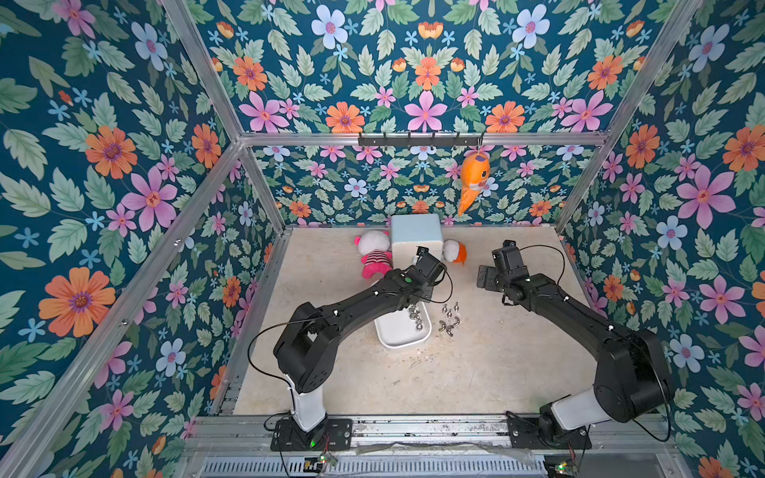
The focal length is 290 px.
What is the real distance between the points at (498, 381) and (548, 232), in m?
0.682
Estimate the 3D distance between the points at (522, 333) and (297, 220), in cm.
97.6
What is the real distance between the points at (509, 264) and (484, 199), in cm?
53.7
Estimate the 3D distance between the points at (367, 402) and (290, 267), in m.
0.569
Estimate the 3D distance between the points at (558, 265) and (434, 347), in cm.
58.4
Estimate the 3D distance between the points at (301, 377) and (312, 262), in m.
0.692
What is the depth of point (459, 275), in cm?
107.8
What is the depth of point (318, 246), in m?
1.167
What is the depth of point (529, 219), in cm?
124.5
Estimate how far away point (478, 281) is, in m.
0.850
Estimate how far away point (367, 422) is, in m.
0.786
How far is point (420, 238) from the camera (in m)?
0.974
